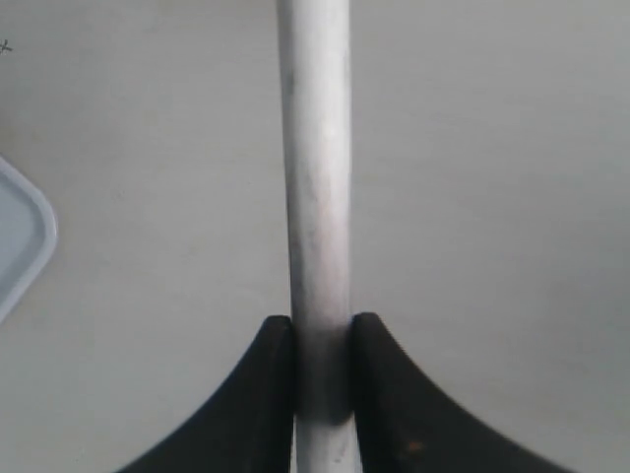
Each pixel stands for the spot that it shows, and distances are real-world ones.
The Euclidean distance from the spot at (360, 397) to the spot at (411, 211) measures 17.9 cm.
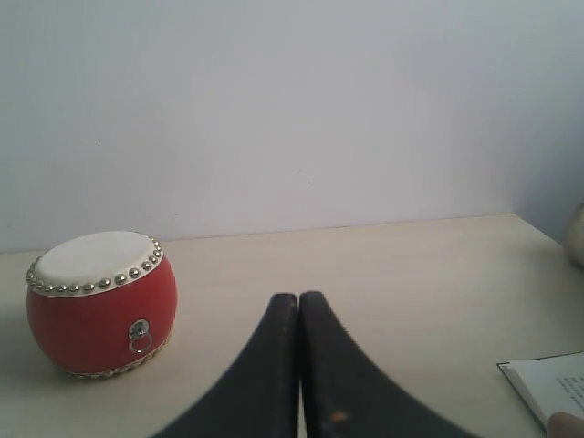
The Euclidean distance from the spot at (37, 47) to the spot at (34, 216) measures 24.5 cm.
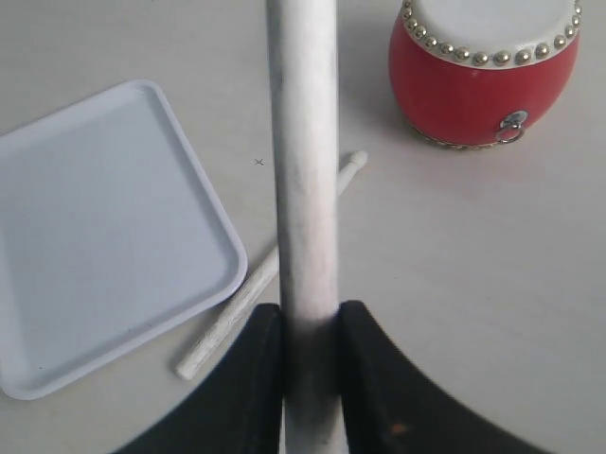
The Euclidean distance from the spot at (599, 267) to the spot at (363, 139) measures 20.3 cm.
